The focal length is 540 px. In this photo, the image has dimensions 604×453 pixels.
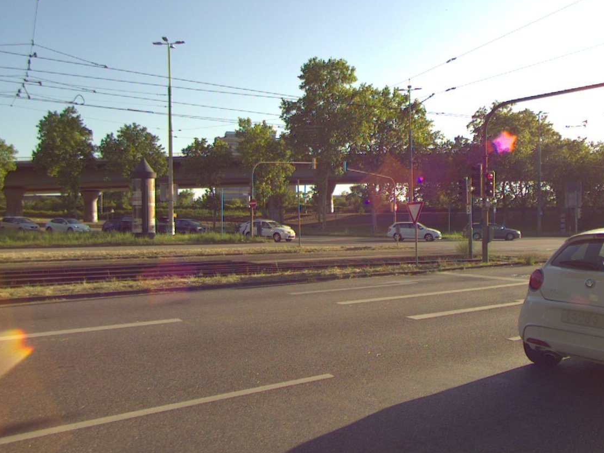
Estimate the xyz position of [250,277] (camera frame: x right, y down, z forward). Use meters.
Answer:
(-1.24, 1.17, 12.84)

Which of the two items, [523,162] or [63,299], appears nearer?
[63,299]

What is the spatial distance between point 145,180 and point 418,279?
26151 millimetres

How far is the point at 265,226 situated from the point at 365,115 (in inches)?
734

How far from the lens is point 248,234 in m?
36.9

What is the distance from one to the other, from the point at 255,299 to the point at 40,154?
70.5 metres

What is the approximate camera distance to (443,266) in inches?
636

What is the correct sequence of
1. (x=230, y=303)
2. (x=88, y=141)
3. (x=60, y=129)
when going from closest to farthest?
(x=230, y=303) → (x=60, y=129) → (x=88, y=141)

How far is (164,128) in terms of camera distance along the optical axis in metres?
40.2

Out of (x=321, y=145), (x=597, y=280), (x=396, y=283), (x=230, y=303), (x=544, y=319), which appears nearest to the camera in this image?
(x=597, y=280)

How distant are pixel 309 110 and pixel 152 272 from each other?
137 feet

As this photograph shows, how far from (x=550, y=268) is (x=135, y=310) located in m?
6.22

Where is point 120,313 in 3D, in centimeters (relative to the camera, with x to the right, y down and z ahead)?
(-276, 127, 822)

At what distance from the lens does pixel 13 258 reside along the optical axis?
19642 mm

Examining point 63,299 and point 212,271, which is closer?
point 63,299

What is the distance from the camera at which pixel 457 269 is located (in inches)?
606

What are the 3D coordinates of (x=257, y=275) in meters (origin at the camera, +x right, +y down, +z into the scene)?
(-1.09, 1.14, 13.18)

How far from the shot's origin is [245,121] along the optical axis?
189 feet

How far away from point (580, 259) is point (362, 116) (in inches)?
1893

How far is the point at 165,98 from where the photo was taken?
40.3m

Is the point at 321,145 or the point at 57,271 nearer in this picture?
the point at 57,271

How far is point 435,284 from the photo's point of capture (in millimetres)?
11771

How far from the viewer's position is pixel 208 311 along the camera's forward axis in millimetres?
8510
